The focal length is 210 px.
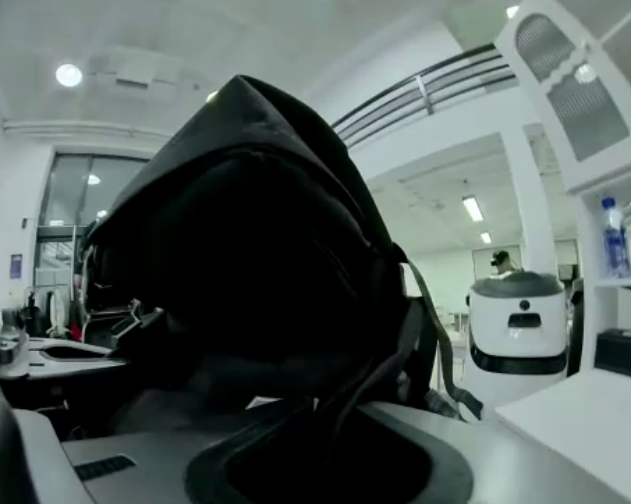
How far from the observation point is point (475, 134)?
5.674 ft

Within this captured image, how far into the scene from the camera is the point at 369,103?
2882mm

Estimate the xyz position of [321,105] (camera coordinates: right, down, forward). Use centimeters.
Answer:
(5.9, -278.2, 375.0)

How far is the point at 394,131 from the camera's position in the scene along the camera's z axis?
2.377 meters

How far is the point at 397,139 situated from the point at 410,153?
0.868 feet

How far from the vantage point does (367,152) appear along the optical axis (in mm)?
2655

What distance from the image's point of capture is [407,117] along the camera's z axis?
2273 mm

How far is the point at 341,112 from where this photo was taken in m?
3.298

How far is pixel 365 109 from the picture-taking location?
294.0 centimetres

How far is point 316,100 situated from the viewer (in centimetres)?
386.8

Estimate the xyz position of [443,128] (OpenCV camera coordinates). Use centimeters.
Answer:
(129.8, -136.7, 193.6)

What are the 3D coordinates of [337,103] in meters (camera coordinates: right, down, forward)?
(0.332, -2.579, 3.413)

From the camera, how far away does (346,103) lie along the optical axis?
3257 millimetres
